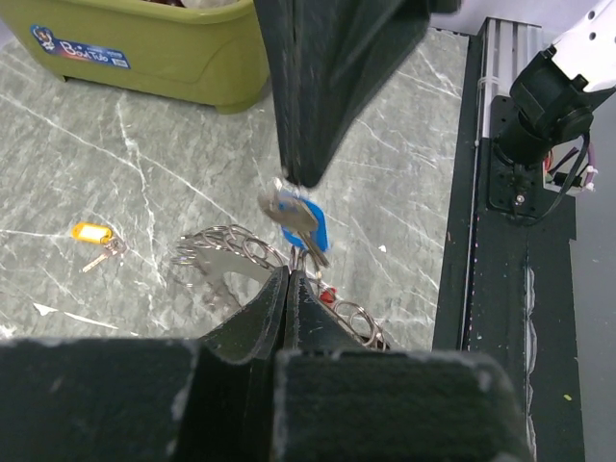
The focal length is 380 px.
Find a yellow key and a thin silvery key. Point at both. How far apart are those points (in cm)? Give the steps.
Yellow key: at (84, 231), depth ≈ 44.6 cm
Thin silvery key: at (116, 245), depth ≈ 44.2 cm
Offset across the image ≈ 4.5 cm
Depth offset = 44.6 − 44.2 = 0.4 cm
Distance = √(offset across the image² + depth offset²) = √(4.5² + 0.4²) = 4.5 cm
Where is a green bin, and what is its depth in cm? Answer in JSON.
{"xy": [202, 57], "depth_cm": 43.2}
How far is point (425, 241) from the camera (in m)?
0.460
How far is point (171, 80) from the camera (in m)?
0.483
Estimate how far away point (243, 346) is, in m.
0.075
